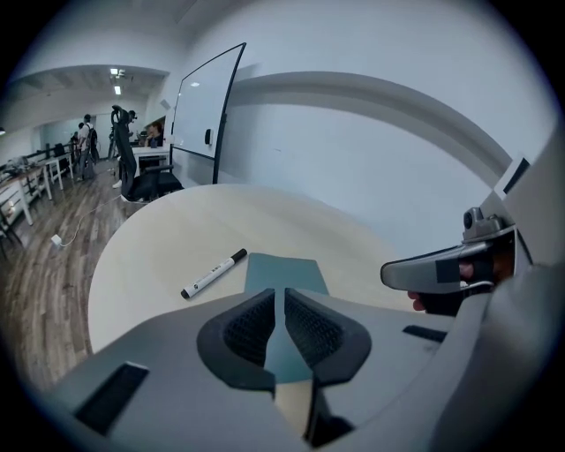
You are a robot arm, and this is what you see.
<question>Which one is closer to the lens, the notebook at (x=284, y=273) or the marker at (x=214, y=273), in this image?</question>
<answer>The marker.</answer>
<question>Which one is closer to the lens, the spot at (x=347, y=305) or the spot at (x=266, y=114), in this image?</question>
<answer>The spot at (x=347, y=305).</answer>
<question>Which one is closer to the lens, the spot at (x=337, y=217) or the spot at (x=242, y=124), in this image?</question>
<answer>The spot at (x=337, y=217).</answer>
